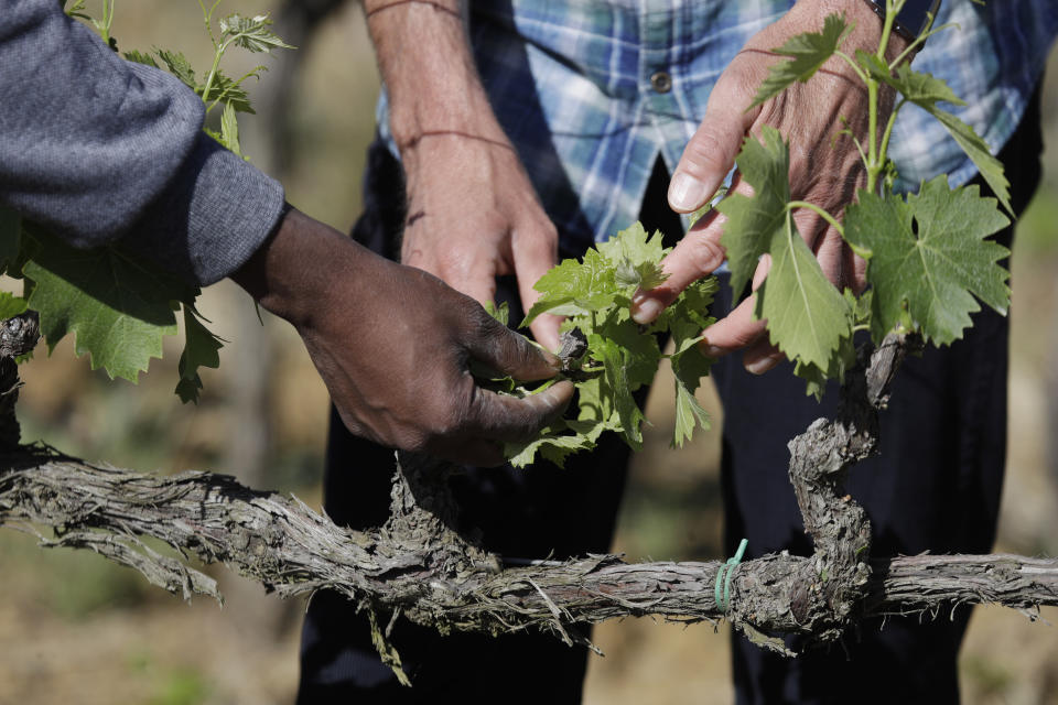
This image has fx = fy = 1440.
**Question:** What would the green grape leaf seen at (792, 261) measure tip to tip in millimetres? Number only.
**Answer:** 105

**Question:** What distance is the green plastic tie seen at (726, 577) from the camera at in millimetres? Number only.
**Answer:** 753

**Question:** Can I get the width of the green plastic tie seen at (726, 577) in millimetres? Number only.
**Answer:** 7

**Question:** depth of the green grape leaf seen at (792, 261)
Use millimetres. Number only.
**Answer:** 646

